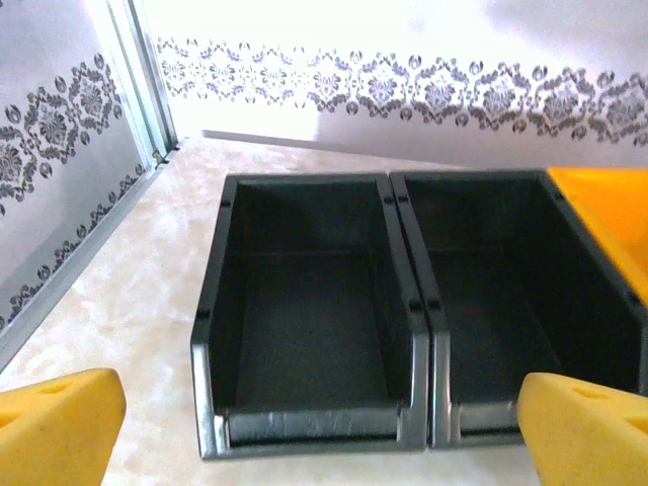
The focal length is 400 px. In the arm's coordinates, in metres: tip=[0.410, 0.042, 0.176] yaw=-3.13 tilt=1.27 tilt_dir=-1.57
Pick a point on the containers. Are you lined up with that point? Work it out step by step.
Containers: at (415, 305)
Where the gripper would land if it went straight down: below the image
Offset right in the image ≈ 0.055 m
Offset up in the image ≈ 0.089 m
Image right, in the arm's axes = (cos(yaw), sin(yaw)) = (cos(-3.13), sin(-3.13)) = (-1.000, -0.012)
Image up, in the arm's axes = (-sin(yaw), cos(yaw)) = (0.012, -1.000)
Move = offset right * image right + offset up * image up = 0.055 * (-1.000, -0.012) + 0.089 * (0.012, -1.000) = (-0.054, -0.090) m
Target = tip + move = (0.410, 0.042) + (-0.054, -0.090) = (0.356, -0.048) m
Length of the move = sqrt((-0.054)^2 + (-0.090)^2) = 0.105 m
Lined up (within 0.02 m)? 0.105 >= 0.02, so no
